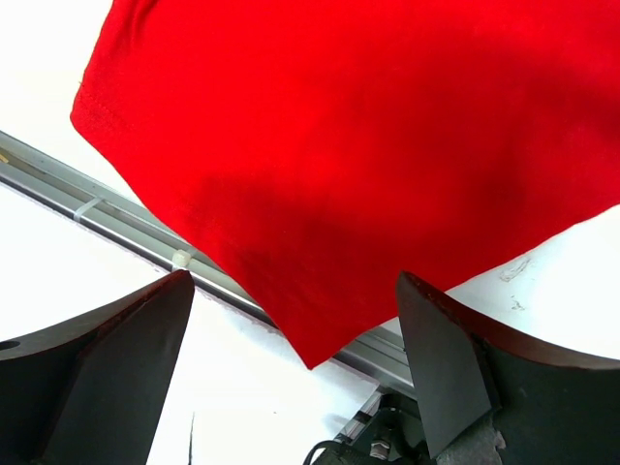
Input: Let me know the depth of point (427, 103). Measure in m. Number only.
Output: 0.122
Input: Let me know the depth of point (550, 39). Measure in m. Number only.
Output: 0.104
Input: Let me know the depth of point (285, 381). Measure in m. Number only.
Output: 0.220
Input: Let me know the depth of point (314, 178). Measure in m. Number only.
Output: 0.150
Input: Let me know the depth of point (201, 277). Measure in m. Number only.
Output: 0.200
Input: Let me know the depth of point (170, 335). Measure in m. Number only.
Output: 0.127
